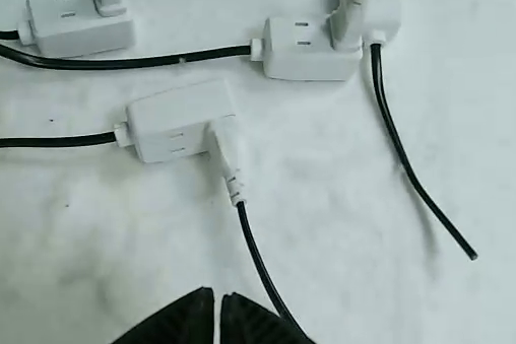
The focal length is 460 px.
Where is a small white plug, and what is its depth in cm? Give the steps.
Location: (76, 22)
Edges: (18, 25), (133, 20)
Apparent span = √((133 - 18)² + (25 - 20)²) = 115 px
Physical span ≈ 6.0 cm
Distance from the camera = focal length · physical span / apparent span = 460 · 6.0 / 115 = 24.0 cm
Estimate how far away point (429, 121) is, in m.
0.24
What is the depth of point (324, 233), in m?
0.22
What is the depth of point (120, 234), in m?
0.21
